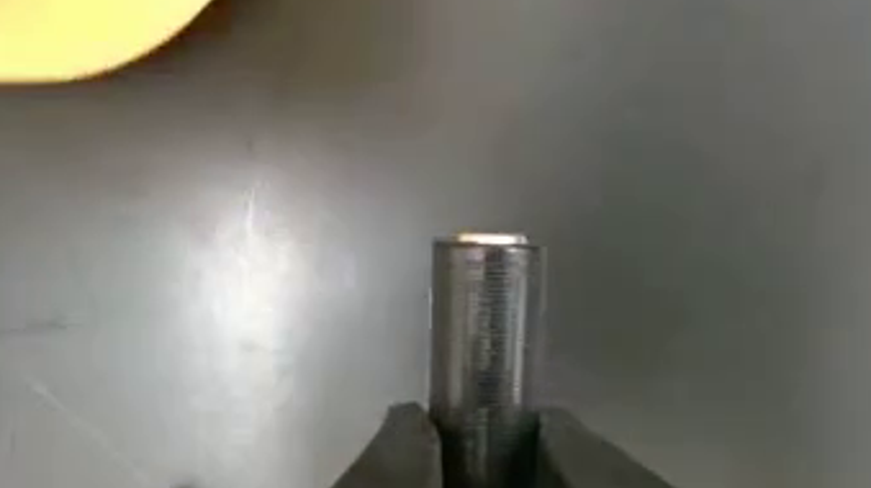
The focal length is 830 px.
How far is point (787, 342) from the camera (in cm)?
15.7
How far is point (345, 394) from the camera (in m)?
0.165
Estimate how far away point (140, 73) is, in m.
0.166
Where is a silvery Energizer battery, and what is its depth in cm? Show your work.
Position in the image: (484, 263)
Opposite edges: (430, 373), (535, 375)
Size in pixels = sqrt((535 - 430)^2 + (375 - 373)^2) = 105 px
True size: about 1.2 cm
Depth = focal length * true size / size in pixels = 830 * 1.2 / 105 = 9.5 cm
